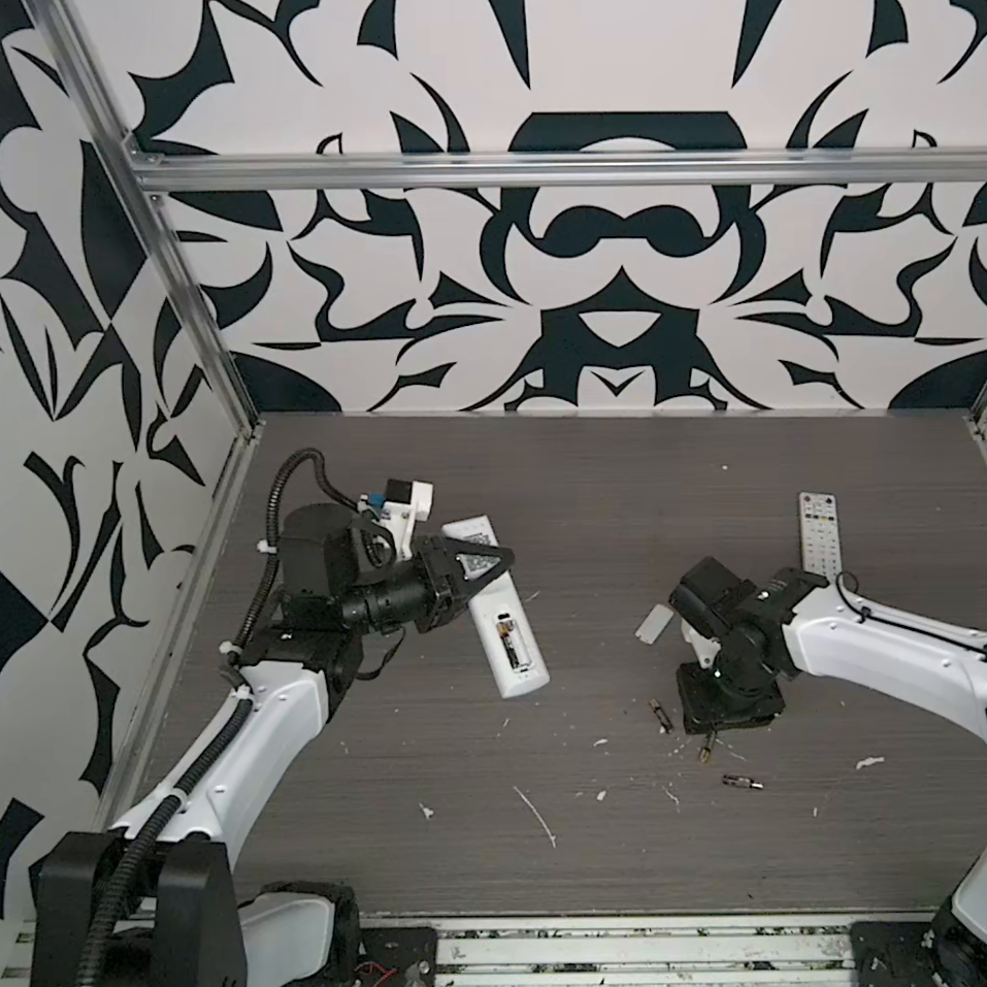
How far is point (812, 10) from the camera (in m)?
0.830
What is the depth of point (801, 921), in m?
0.783
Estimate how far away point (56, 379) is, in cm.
84.1
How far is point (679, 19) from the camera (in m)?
0.835
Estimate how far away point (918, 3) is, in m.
0.830
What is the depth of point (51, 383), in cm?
83.3
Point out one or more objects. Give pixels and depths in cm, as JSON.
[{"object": "aluminium frame crossbar", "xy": [147, 169], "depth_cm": 93.9}]
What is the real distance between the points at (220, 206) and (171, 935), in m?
0.902
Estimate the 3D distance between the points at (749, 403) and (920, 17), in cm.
57.7
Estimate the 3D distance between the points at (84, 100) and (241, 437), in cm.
53.3
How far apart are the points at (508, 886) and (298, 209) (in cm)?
84.6
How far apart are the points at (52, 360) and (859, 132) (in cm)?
94.9
